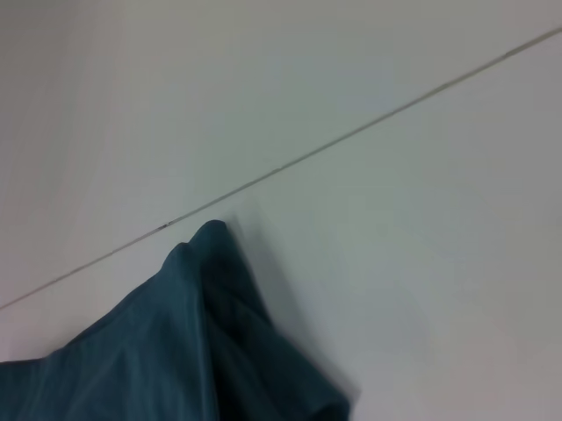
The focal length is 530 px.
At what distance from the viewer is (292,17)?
17.73 inches

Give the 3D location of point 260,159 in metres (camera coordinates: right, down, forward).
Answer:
(-0.020, -0.041, 0.413)

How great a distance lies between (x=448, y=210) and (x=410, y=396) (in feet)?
0.353

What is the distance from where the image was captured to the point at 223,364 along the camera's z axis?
0.326 meters

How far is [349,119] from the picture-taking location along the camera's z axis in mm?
380

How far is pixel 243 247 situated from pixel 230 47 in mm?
198

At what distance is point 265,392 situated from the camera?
322mm

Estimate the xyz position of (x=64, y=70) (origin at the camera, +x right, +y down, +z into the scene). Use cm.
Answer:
(-26.0, -16.6, 62.9)

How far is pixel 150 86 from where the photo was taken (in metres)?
0.526

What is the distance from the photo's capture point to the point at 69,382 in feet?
1.326

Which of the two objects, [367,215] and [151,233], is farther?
[151,233]

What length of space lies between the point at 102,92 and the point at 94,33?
0.100 m

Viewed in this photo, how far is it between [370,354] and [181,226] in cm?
19.5

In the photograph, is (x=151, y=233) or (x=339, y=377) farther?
(x=151, y=233)

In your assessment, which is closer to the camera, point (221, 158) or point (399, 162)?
point (399, 162)

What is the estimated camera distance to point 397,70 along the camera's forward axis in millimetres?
373

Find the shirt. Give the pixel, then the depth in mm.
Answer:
(211,350), 330 mm

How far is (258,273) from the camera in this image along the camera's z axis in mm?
375
